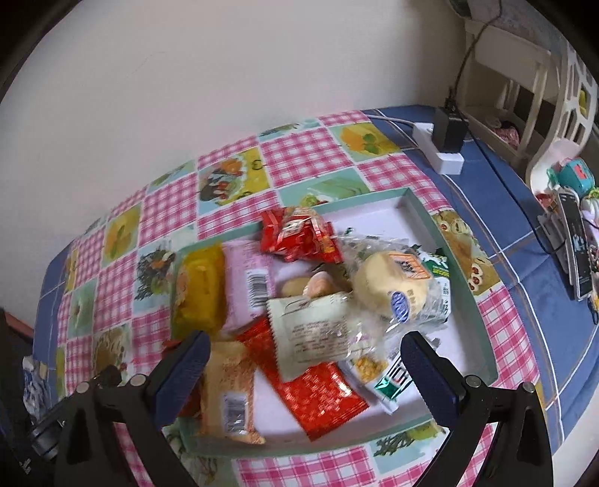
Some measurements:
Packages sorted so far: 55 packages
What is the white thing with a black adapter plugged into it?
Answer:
It is a power strip.
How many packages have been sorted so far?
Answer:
55 packages
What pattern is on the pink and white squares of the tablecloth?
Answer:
A gingham check
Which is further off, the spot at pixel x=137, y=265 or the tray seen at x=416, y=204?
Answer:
As for the spot at pixel x=137, y=265 and the tray seen at x=416, y=204, the farther away is the spot at pixel x=137, y=265.
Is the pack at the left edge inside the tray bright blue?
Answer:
No, it's yellow.
